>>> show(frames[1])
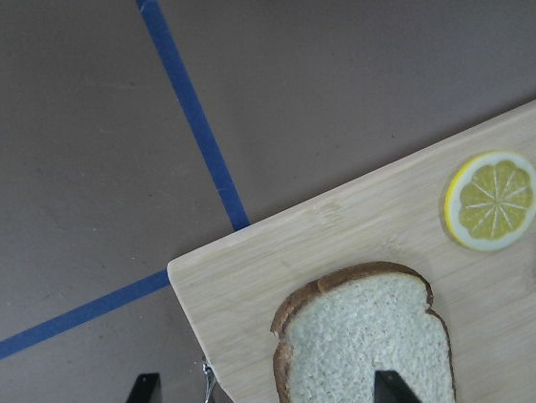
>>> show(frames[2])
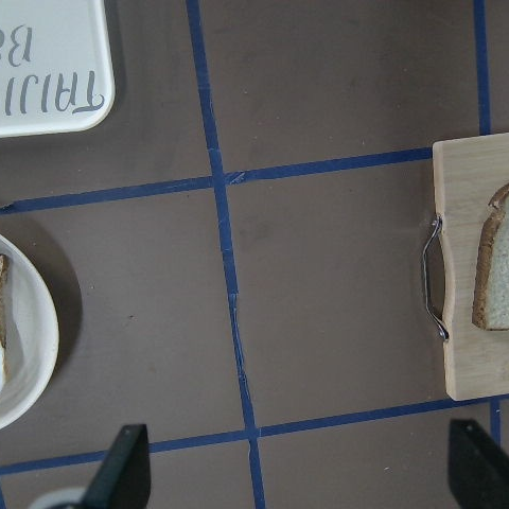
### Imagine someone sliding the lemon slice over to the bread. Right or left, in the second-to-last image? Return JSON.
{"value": "left"}

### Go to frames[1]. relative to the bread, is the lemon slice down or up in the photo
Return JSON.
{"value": "up"}

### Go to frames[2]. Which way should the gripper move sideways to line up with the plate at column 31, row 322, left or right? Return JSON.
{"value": "left"}

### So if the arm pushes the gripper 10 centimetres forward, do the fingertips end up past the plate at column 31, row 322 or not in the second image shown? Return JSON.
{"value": false}

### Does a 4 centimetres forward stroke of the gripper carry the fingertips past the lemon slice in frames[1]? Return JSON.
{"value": false}

